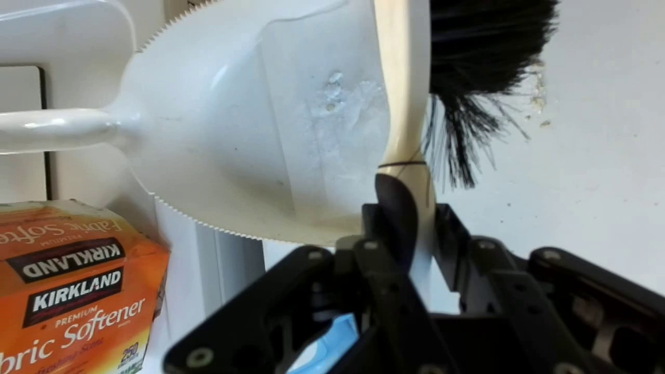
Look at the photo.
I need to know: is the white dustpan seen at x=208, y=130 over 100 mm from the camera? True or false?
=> True
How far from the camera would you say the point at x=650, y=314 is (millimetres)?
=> The depth is 93 mm.
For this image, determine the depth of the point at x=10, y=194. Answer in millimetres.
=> The camera is 387 mm from the point at x=10, y=194.
